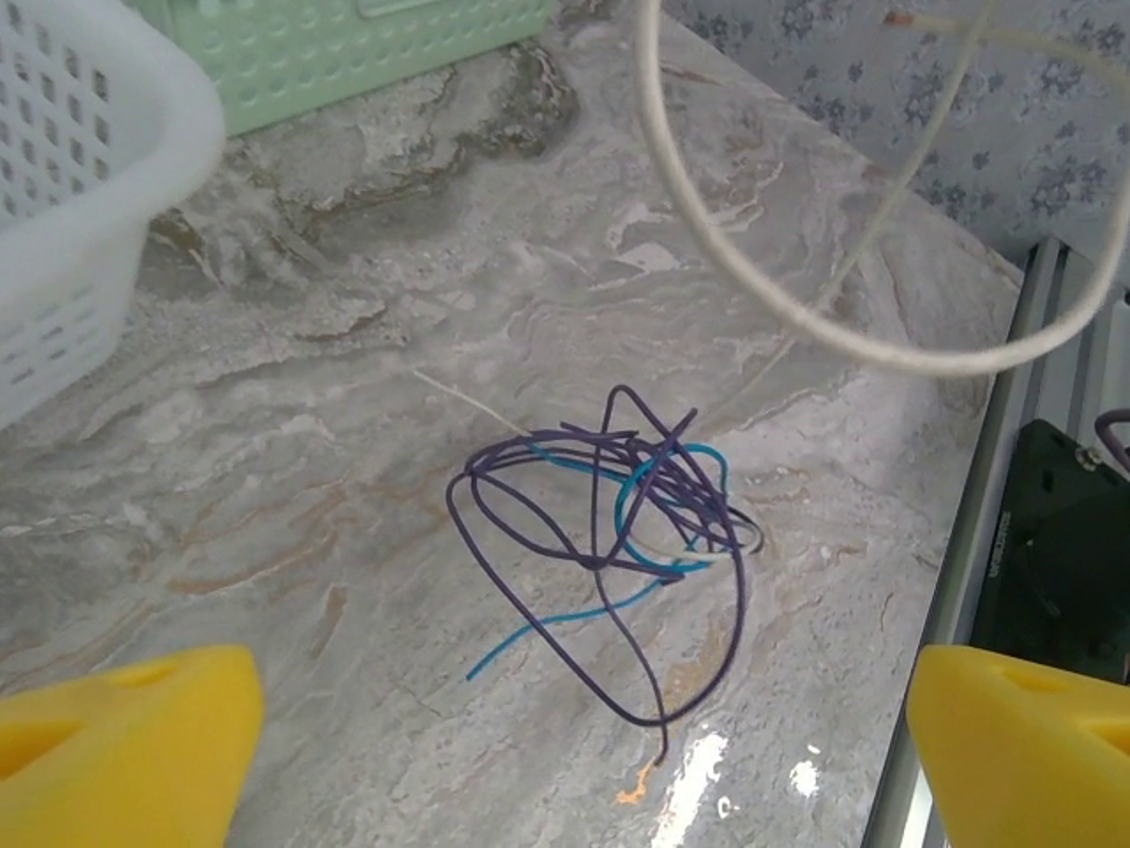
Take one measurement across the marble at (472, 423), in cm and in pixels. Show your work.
Physical size: about 43.5 cm
Endpoints: (20, 423), (977, 423)
Size in pixels = 977 - 20 = 957 px
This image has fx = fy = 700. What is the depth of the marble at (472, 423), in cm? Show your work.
Distance = focal length * physical size / size in pixels = 700 * 43.5 / 957 = 31.8 cm
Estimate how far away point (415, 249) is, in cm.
31.5
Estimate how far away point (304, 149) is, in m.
0.323
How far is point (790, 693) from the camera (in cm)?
26.5
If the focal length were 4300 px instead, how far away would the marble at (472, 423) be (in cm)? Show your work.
Distance = focal length * physical size / size in pixels = 4300 * 43.5 / 957 = 195.5 cm
